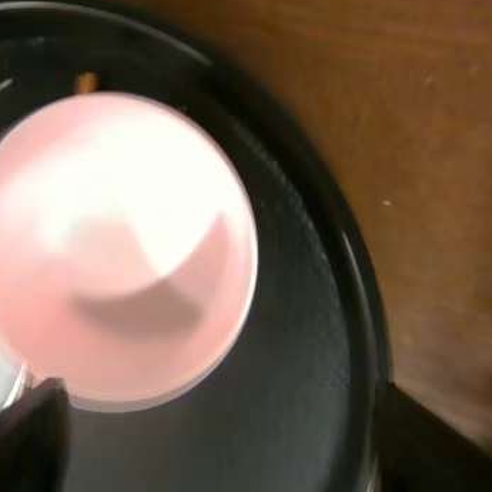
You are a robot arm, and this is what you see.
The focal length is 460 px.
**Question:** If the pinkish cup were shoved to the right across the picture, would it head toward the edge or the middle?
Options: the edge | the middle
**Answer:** the middle

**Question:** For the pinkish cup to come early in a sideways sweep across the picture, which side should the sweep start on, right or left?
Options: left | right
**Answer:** left

